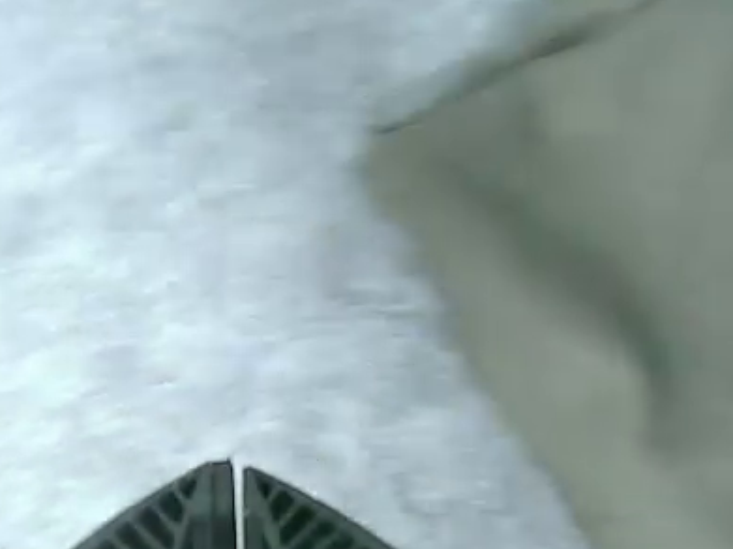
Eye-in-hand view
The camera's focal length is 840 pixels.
Checking: how far is the surface at (188, 405) from my camera right now?
[1] 2206 mm
[2] 253 mm
[3] 521 mm
[4] 1072 mm
[2] 253 mm
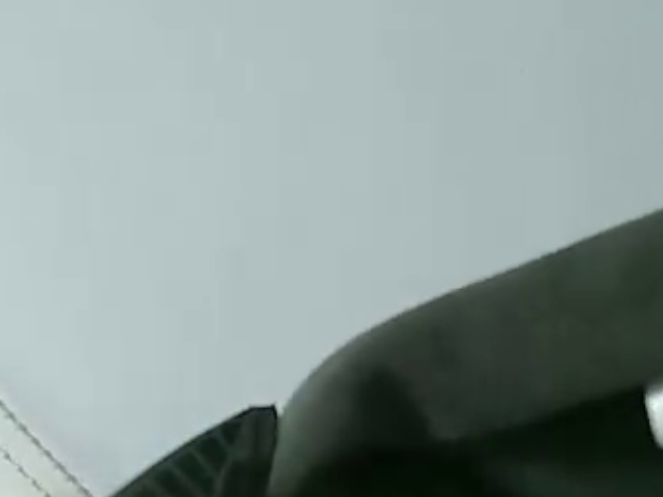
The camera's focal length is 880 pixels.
Checking: how far is the surface at (98, 324) from my camera right now?
[1] 1124 mm
[2] 624 mm
[3] 2027 mm
[2] 624 mm
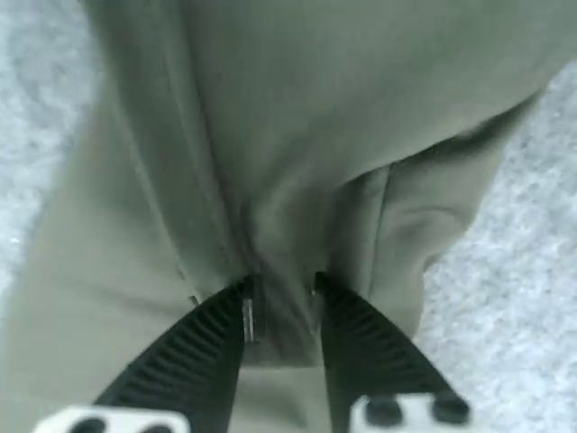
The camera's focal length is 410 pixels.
Checking: how far is the surface at (534, 387) from my camera right now?
[1] 550 mm
[2] 972 mm
[3] 176 mm
[4] 311 mm
[3] 176 mm
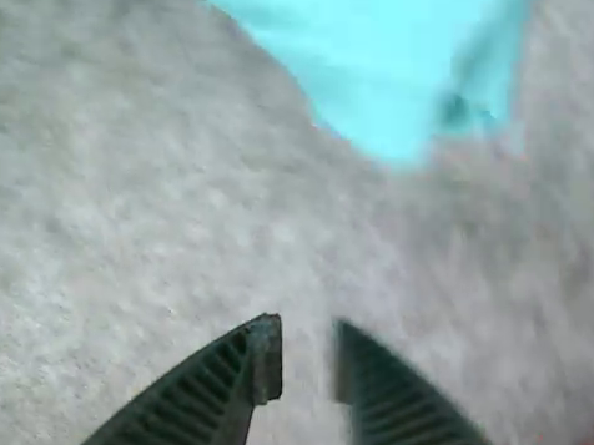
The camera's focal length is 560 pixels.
Checking: how far is the surface at (394, 236) from my camera right now?
[1] 49 mm
[2] 101 mm
[3] 210 mm
[3] 210 mm
